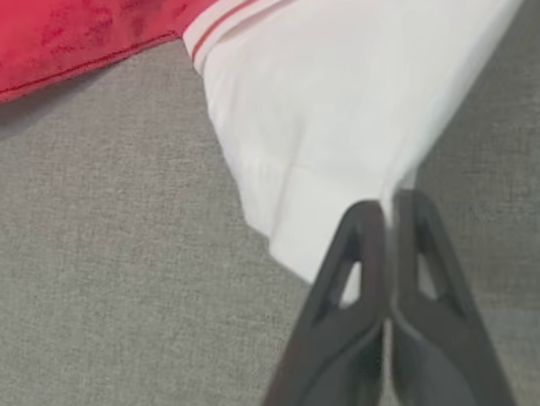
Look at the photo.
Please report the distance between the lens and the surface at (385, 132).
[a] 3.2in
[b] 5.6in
b
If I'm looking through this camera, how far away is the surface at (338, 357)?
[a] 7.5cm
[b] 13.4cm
a
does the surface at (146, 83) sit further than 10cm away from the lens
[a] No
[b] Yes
b
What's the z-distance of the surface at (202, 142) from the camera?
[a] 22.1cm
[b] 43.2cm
a
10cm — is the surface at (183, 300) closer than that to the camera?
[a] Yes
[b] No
b
